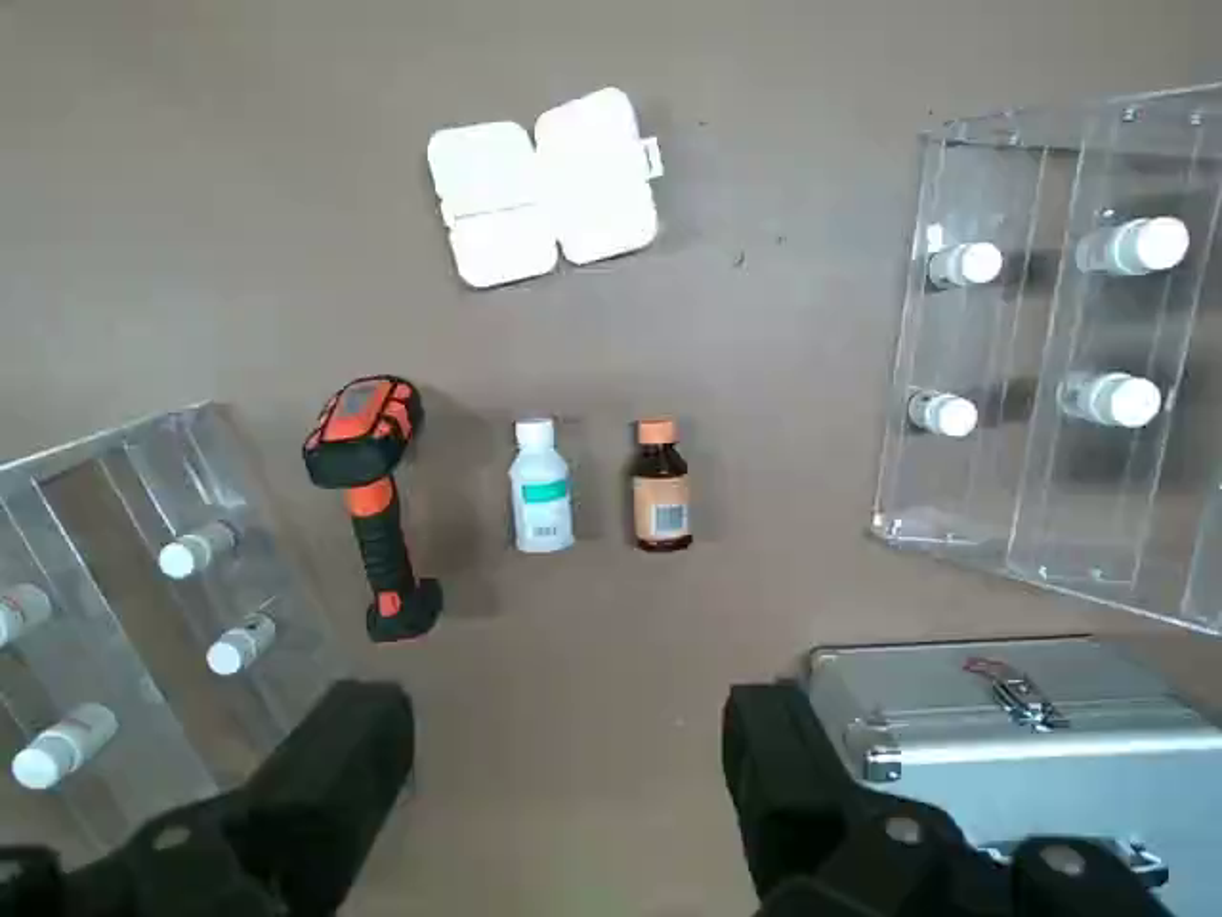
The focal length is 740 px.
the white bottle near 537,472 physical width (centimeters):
4.2
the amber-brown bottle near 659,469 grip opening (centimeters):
4.2
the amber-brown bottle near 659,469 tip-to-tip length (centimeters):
9.9
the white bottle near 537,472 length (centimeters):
9.9
